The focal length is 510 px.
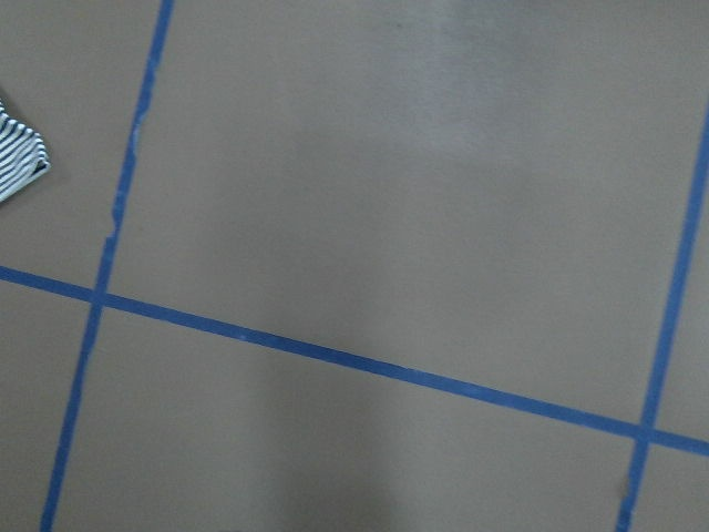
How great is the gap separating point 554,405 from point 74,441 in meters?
0.35

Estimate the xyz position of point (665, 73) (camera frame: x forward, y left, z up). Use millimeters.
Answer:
(361, -219, 135)

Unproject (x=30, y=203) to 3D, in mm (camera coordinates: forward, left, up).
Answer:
(385, 245, 46)

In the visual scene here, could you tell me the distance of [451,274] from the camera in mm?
365

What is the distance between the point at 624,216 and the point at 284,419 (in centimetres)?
28.1

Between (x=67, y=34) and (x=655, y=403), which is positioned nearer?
(x=655, y=403)

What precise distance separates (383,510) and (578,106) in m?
0.32

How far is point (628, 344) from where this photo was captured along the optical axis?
0.36 meters

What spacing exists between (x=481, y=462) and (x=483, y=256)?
14.5 cm

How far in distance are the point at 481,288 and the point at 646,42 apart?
21.0cm

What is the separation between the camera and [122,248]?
38.0 cm

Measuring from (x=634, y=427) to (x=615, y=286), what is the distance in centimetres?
9.9

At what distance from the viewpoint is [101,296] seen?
0.38 meters

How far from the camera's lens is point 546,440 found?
0.36m

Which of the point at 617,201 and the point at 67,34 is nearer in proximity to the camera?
the point at 617,201

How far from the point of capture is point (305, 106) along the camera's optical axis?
375 mm

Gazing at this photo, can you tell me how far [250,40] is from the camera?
379mm

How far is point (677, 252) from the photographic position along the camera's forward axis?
0.36 metres

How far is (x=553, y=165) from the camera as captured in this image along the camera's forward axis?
0.36 m

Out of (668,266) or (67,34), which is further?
(67,34)

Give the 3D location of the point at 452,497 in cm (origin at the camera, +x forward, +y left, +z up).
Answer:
(36.2, -6.8, -16.4)
